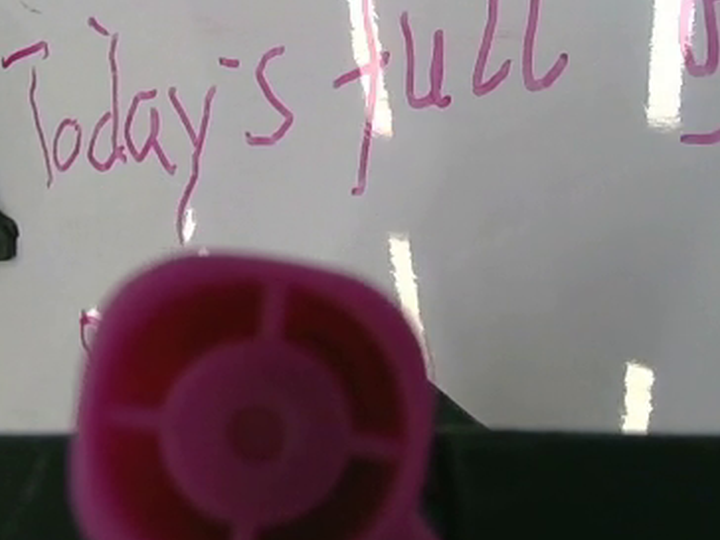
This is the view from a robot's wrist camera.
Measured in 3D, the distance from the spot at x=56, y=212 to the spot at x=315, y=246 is 0.104 metres.
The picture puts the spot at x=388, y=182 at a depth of 0.215 metres.
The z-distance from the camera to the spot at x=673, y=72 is 0.178 metres.
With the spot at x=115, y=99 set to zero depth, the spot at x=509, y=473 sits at -0.212 metres.
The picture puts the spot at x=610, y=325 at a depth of 0.199 metres.
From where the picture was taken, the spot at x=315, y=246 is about 0.229 metres away.
